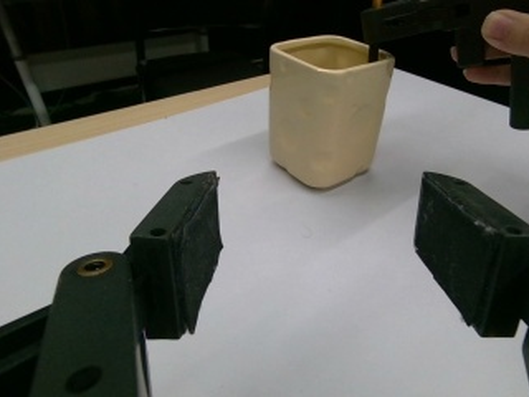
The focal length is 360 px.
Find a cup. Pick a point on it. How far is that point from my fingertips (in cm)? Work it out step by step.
Where the fingertips would meet: at (327, 205), depth ~ 11.2 cm
Cup: at (328, 86), depth ~ 25.8 cm
Ahead = object depth - fingertip depth = 25.8 - 11.2 = 14.6 cm
Right of the fingertips ~ 1.3 cm
Down from the fingertips ~ -8.2 cm
Straight-line distance = sqrt(ahead**2 + right**2 + down**2) = sqrt(14.6**2 + 1.3**2 + (-8.2)**2) = 16.8 cm
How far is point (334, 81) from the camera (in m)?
0.256
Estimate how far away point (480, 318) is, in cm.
8.1
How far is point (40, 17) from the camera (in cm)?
147.3
